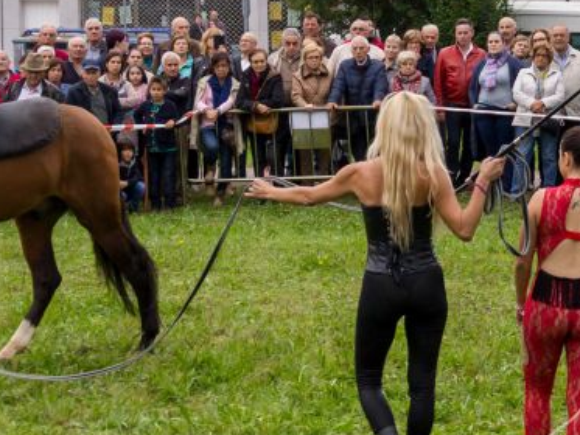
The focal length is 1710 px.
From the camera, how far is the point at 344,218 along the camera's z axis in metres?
18.3

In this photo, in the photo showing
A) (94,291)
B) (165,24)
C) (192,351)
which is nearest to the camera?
(192,351)

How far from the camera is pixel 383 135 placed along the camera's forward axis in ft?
26.7

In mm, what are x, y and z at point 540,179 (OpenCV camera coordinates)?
(2902, -442, 19958)

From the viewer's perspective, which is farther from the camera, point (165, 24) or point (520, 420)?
point (165, 24)

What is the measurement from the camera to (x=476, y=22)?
38.2m

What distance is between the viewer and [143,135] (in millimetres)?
19498

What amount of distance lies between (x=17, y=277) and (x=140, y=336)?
9.67 ft

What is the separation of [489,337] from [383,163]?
3.97m

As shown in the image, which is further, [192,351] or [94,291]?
[94,291]

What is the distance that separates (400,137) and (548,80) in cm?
1128

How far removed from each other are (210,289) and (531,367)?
5778 mm

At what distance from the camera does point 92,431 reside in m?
9.64

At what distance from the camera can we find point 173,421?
9.76 meters

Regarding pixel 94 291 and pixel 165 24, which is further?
pixel 165 24

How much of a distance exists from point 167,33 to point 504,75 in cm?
2069

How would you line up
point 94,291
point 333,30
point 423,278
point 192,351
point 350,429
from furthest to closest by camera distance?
point 333,30 → point 94,291 → point 192,351 → point 350,429 → point 423,278

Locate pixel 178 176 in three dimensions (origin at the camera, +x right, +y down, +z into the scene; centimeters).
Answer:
(-130, -48, 1981)

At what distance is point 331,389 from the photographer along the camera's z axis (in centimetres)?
1038

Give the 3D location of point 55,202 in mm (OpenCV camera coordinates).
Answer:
(-1661, -104, 12071)

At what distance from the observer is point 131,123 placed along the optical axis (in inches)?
759

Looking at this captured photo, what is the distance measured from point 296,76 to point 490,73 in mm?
2269

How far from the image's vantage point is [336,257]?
50.0ft
